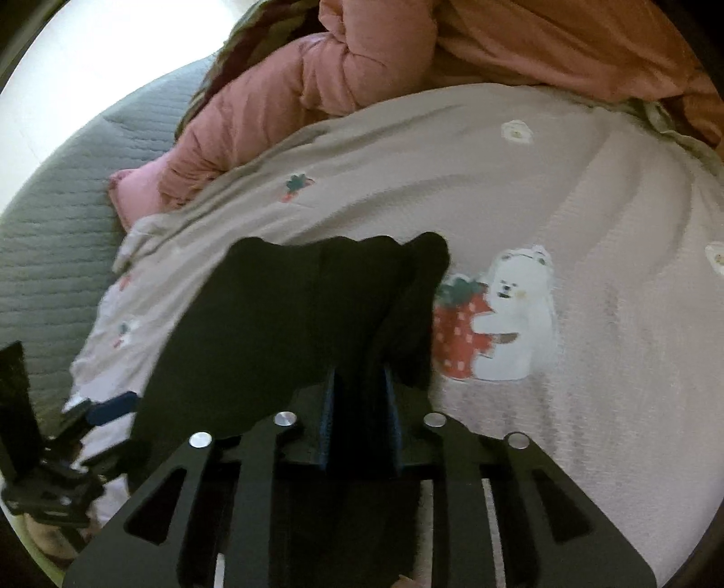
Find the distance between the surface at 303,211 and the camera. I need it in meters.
0.296 meters
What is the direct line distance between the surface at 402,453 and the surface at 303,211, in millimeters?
278 millimeters
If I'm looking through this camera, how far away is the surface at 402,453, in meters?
0.066 meters
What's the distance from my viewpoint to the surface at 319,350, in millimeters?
132 millimeters
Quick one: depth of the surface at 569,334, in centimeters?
12.2 centimeters
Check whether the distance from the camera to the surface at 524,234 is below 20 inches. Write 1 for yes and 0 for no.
1
